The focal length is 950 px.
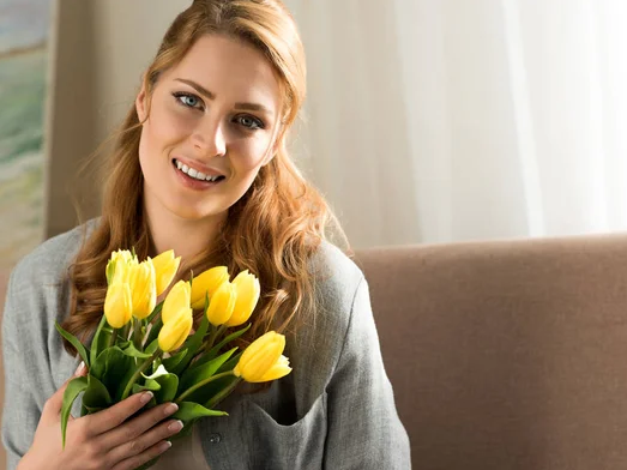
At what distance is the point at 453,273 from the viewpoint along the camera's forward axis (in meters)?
1.68

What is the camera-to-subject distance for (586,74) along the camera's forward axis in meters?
1.87

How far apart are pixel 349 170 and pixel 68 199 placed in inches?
30.2

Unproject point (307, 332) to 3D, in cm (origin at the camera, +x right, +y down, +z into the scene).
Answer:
(-1, 15, 142)

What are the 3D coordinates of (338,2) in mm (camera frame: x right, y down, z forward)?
(55, -504, 2054)

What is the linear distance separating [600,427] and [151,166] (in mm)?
862

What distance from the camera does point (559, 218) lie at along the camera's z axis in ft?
6.25

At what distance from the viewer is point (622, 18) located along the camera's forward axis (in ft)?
6.03

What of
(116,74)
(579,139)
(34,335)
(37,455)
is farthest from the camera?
(116,74)

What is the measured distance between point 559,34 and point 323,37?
0.50 m

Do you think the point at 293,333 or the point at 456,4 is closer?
the point at 293,333

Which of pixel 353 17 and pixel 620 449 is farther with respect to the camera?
pixel 353 17

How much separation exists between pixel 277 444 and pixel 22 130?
1276mm

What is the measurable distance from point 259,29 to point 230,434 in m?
0.58

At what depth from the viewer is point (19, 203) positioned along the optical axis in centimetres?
233

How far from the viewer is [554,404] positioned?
1619 millimetres

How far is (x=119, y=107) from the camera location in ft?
7.50

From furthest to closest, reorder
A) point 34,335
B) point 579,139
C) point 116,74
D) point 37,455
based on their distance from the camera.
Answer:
point 116,74 → point 579,139 → point 34,335 → point 37,455

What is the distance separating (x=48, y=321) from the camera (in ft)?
4.83

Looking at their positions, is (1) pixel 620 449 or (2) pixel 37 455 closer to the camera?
(2) pixel 37 455

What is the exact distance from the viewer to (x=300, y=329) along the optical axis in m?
1.41

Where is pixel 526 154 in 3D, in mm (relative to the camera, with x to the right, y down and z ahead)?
(433, -164, 1921)

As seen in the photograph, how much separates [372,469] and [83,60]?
53.4 inches
